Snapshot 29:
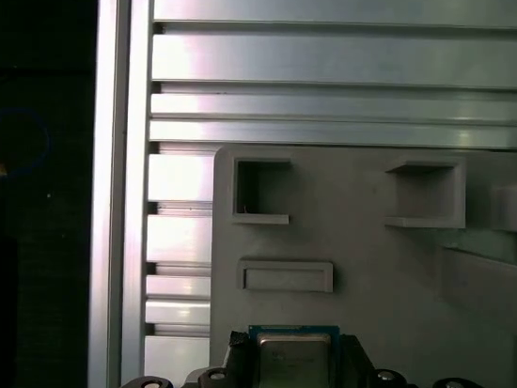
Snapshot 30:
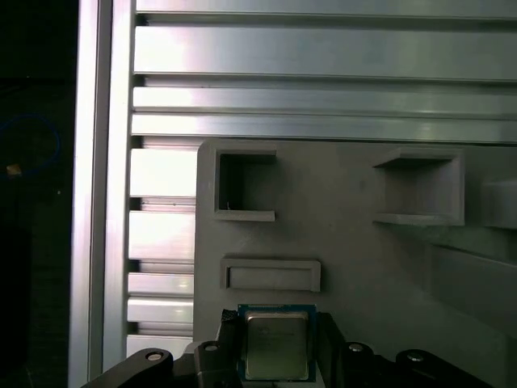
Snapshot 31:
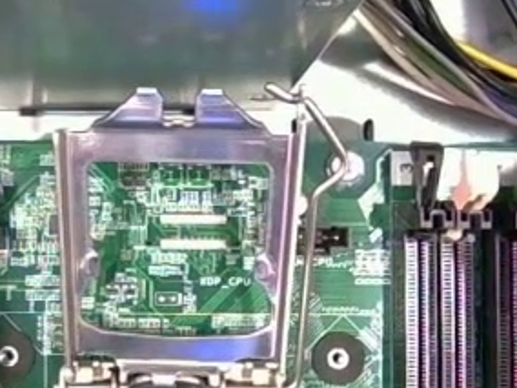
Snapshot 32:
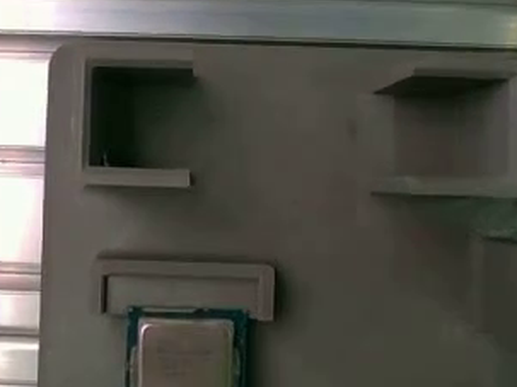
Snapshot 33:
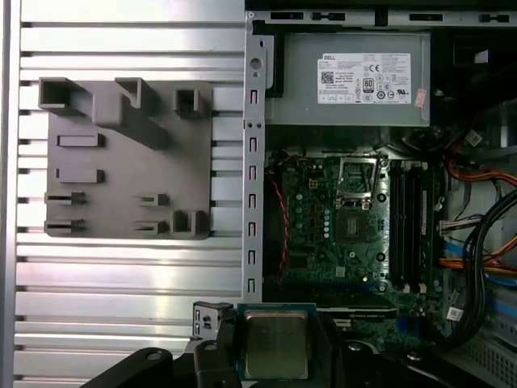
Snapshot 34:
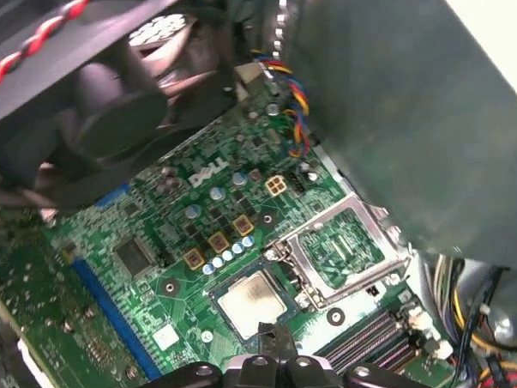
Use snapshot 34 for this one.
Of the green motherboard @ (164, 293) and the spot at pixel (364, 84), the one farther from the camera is the green motherboard @ (164, 293).
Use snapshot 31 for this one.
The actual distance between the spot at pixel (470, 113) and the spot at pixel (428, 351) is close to 59 millimetres.
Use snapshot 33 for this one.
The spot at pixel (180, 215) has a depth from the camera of 395 millimetres.
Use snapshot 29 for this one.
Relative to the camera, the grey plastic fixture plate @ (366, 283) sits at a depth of 230 millimetres.
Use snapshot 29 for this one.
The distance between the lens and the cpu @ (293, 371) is 142 millimetres.
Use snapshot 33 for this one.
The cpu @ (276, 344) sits 144 millimetres from the camera.
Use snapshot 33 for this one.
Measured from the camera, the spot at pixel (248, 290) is 248 millimetres away.
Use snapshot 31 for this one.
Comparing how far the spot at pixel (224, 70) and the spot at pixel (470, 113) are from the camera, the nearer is the spot at pixel (224, 70).
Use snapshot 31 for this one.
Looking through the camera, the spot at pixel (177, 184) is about 165 millimetres away.
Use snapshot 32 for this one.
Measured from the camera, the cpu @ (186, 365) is 211 millimetres away.
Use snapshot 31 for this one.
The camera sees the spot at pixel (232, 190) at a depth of 167 millimetres.
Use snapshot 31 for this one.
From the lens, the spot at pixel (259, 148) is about 139 millimetres away.
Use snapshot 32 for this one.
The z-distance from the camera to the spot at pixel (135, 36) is 226 millimetres.
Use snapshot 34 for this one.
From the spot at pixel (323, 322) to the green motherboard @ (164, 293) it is 101 millimetres.
